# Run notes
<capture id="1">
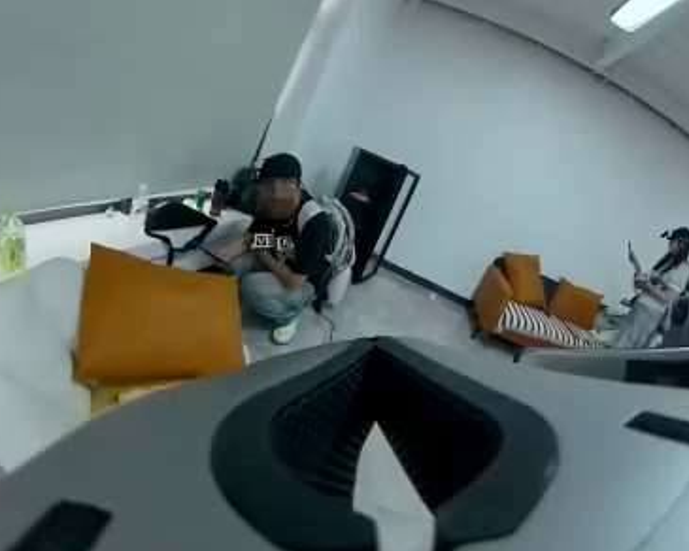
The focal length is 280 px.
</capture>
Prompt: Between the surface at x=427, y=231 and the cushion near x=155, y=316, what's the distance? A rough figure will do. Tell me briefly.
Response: Roughly 2.4 m.

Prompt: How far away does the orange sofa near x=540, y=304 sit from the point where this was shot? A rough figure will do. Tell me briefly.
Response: Somewhere near 2.3 m.

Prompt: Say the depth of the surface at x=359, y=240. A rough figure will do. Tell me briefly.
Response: Somewhere near 2.3 m.

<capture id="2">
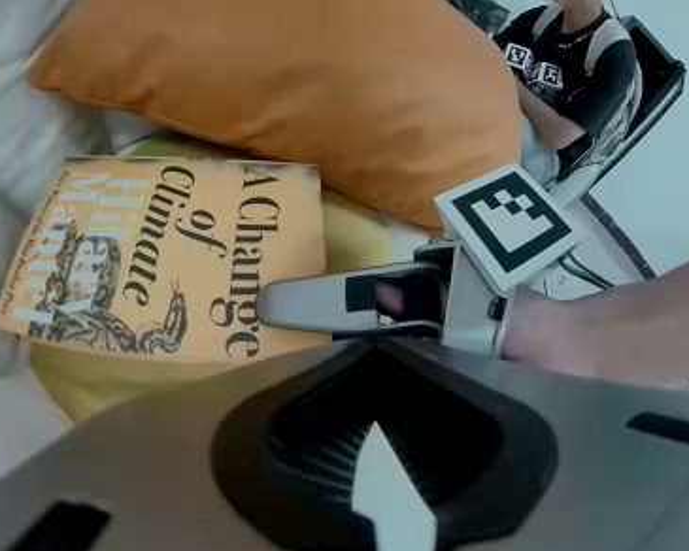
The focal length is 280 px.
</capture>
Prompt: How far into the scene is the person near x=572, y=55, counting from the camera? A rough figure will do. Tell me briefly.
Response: Maybe 0.5 m.

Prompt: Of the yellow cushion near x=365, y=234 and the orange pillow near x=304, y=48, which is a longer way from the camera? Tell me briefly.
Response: That's the yellow cushion.

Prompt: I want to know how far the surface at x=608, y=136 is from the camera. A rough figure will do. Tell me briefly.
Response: 0.6 m.

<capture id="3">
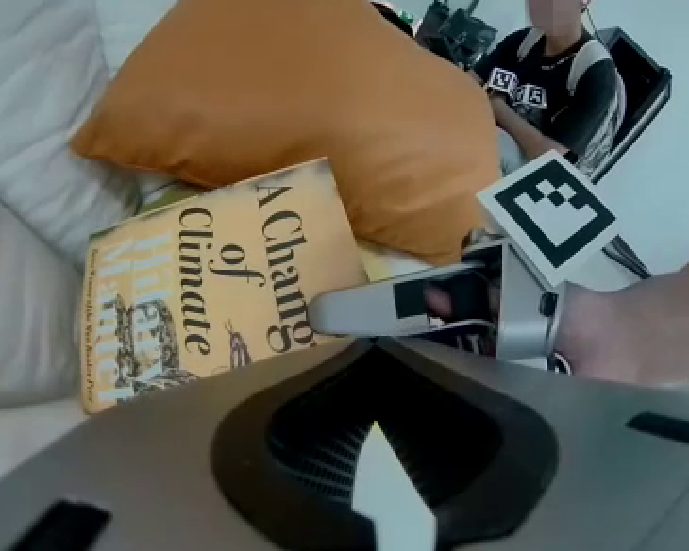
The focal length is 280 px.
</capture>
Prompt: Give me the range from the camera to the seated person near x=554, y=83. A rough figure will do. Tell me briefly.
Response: The camera is 0.5 m from the seated person near x=554, y=83.

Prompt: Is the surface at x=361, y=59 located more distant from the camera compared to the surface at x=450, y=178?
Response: no

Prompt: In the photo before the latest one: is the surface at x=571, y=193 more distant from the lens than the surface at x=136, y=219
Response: yes

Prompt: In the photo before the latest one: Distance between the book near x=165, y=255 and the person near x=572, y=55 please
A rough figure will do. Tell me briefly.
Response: approx 0.9 m

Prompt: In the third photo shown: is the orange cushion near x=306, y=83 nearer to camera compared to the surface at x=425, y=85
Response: yes

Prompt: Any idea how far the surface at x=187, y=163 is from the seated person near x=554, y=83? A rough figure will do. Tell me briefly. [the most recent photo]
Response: 0.9 m

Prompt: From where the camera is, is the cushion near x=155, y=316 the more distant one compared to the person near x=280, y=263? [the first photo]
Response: no

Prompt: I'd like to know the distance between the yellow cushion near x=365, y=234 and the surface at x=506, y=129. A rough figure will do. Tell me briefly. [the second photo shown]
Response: I'd say 0.2 m.

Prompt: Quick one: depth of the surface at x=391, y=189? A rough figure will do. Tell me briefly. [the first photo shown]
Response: Its depth is about 2.0 m.

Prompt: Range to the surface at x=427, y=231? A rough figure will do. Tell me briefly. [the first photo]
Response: The camera is 2.6 m from the surface at x=427, y=231.

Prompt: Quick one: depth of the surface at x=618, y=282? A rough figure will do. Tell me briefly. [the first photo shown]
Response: Roughly 2.3 m.

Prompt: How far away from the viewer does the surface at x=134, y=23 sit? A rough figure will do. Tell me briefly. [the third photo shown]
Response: 0.2 m from the camera.

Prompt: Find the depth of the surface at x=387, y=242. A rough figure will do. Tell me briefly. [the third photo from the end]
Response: Roughly 2.5 m from the viewpoint.

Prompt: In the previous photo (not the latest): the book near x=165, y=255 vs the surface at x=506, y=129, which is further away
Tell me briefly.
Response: That would be the surface at x=506, y=129.

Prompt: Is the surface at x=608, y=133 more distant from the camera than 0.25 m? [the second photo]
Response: yes

